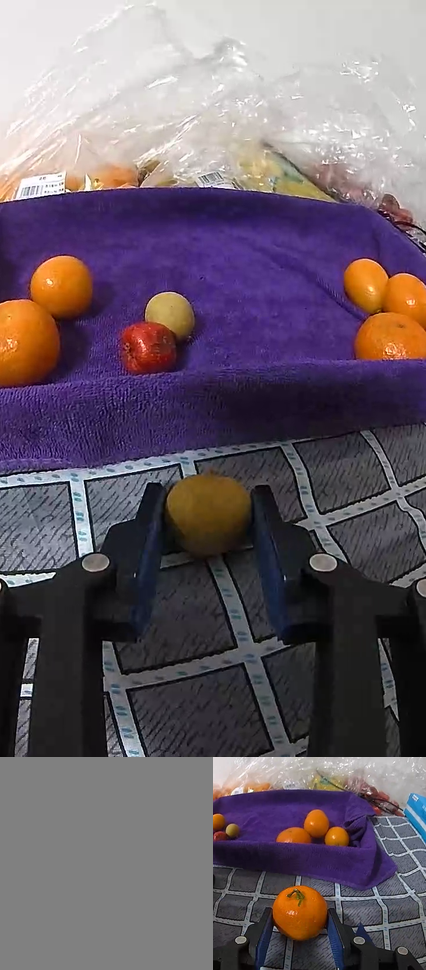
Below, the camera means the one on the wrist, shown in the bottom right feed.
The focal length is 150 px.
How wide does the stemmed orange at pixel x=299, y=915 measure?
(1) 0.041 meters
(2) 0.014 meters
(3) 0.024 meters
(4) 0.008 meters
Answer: 1
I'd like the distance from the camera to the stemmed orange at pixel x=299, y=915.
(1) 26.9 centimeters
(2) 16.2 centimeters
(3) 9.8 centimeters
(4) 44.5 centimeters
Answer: 3
